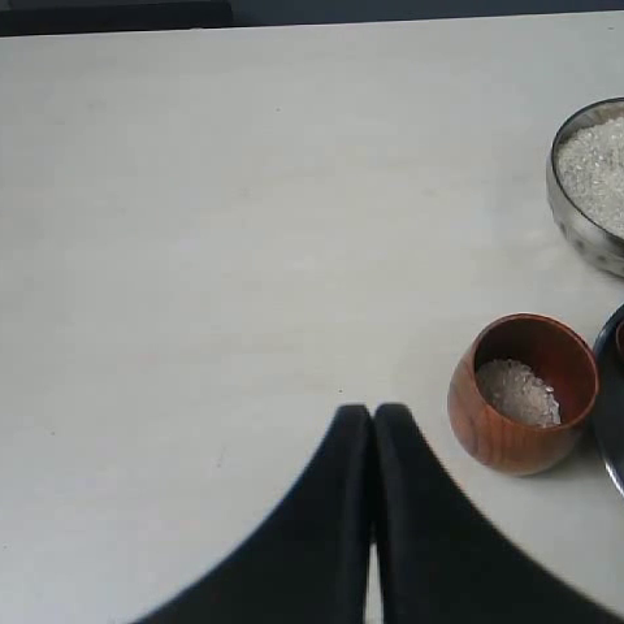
Please work out how wide the brown wooden cup is.
A: 70 mm
B: 120 mm
A
What's the distance from my viewpoint to the steel bowl at (605, 250)?
A: 407 mm
B: 835 mm
A
Can you tell how far the brown wooden cup is from the camera?
A: 327 mm
B: 100 mm
C: 181 mm
D: 55 mm
A
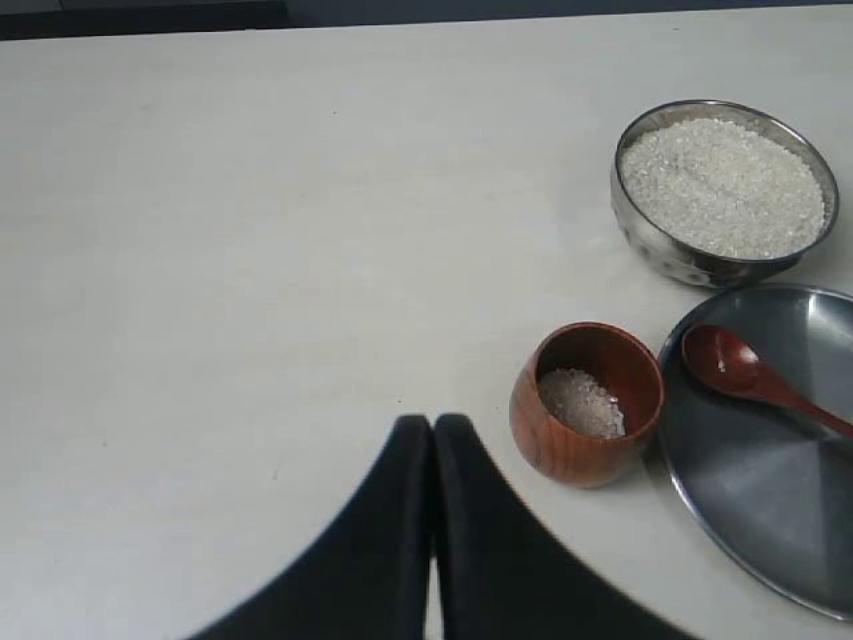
Please work out how wide the steel bowl is.
A: 140 mm
B: 218 mm
A
What's the distance from my viewpoint to the spoon?
A: 277 mm
B: 412 mm
B
Can you tell how far the steel bowl is from the camera?
A: 403 mm
B: 790 mm
A
